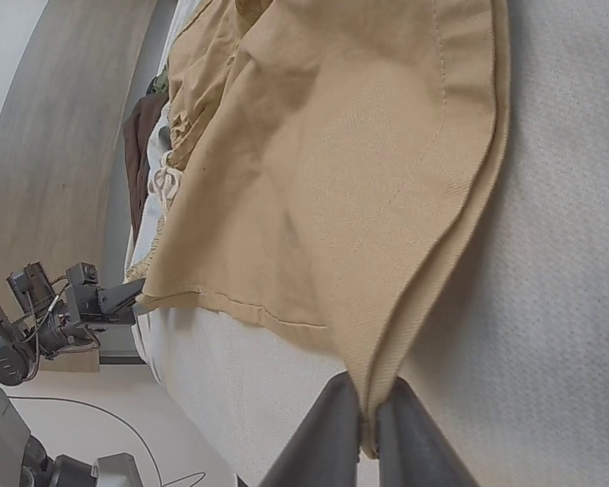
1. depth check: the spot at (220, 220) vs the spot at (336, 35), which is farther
spot at (220, 220)
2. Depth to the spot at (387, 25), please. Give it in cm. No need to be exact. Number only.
11
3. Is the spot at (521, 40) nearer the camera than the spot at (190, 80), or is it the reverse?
spot at (521, 40)
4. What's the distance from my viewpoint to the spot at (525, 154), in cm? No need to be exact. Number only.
8
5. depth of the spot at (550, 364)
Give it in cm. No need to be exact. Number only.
8
